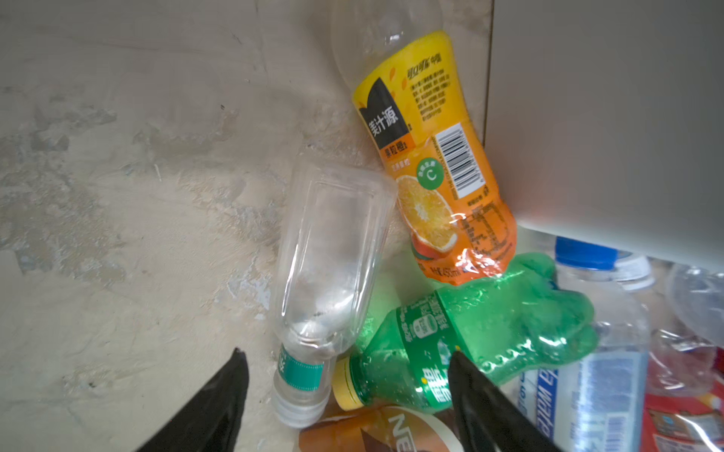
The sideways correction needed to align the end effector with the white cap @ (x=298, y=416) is 31 mm to the left.
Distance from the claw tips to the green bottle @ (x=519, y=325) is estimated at 103 mm.
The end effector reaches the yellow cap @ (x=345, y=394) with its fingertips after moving 0 mm to the left, 91 mm down and 43 mm forward.
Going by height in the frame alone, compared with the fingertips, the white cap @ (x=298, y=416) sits lower.
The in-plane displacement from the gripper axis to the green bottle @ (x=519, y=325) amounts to 94 mm to the right and 22 mm down.
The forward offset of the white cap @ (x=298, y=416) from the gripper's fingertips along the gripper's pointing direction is 33 mm.
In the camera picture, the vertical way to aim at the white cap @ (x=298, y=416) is down.
